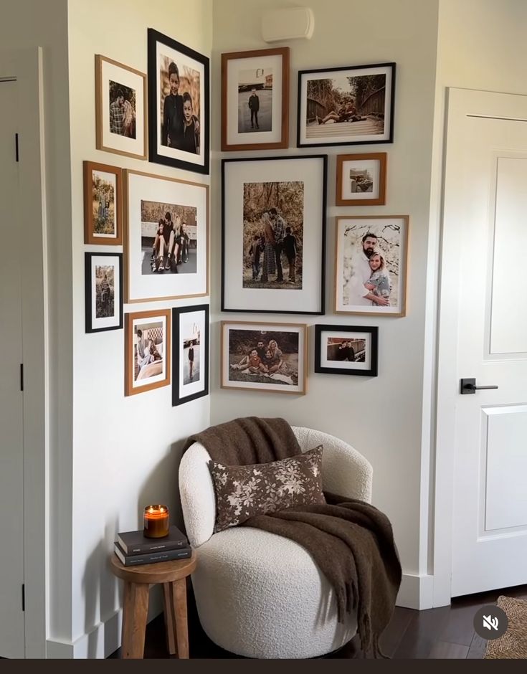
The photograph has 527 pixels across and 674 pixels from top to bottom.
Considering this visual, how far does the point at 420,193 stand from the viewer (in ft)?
9.30

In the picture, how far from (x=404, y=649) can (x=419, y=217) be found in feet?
5.54

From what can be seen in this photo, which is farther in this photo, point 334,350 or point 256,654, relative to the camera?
point 334,350

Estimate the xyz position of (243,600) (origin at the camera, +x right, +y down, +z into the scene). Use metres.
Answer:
(-0.07, 0.91, 2.37)

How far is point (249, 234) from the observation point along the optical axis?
10.1ft

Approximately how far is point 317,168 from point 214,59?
686 millimetres

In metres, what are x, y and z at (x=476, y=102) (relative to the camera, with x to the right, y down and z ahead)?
(0.88, -0.97, 2.86)

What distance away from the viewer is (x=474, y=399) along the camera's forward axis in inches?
118

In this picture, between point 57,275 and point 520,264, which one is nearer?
point 57,275

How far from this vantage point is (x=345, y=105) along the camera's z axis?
2.89 metres

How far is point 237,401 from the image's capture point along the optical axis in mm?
3195

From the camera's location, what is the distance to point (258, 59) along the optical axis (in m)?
2.98

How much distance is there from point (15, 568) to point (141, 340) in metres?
0.91

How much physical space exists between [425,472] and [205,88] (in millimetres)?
1925

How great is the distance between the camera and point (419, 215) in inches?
112

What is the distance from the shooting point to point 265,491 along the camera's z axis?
8.74 feet

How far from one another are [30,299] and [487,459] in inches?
79.7

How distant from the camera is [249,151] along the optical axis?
10.1ft

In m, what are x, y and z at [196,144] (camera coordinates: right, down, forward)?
(-0.29, -0.83, 2.98)

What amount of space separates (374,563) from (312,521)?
0.27m

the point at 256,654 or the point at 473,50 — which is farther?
the point at 473,50
